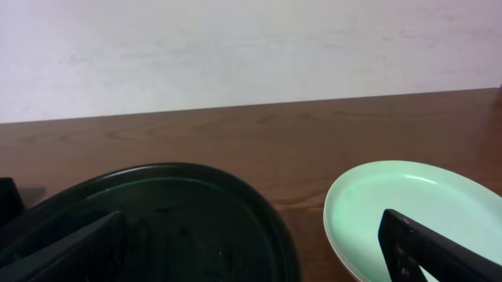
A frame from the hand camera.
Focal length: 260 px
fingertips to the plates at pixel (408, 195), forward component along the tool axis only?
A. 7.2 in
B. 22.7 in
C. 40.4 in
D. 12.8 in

A

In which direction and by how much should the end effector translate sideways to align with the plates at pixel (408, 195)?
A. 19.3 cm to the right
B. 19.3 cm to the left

A

